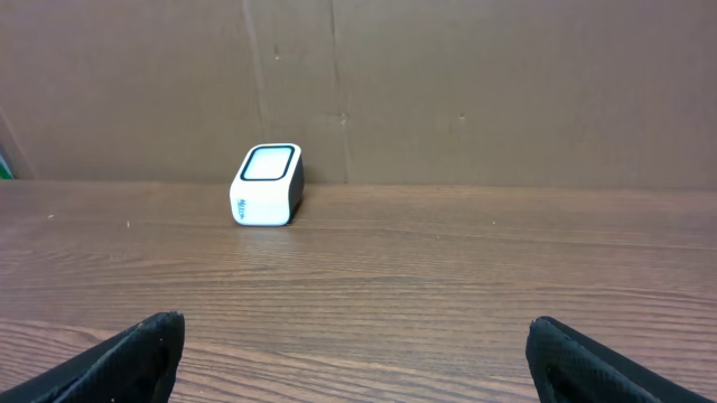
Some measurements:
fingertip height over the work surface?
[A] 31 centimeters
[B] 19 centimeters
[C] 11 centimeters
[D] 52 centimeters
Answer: [B] 19 centimeters
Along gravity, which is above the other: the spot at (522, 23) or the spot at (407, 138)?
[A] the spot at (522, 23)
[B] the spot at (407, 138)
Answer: [A] the spot at (522, 23)
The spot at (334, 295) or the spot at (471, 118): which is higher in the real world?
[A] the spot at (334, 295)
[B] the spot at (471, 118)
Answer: [B] the spot at (471, 118)
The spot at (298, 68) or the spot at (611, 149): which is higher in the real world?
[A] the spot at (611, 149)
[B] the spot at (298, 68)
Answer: [B] the spot at (298, 68)
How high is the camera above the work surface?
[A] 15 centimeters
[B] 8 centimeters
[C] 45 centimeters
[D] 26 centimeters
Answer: [D] 26 centimeters
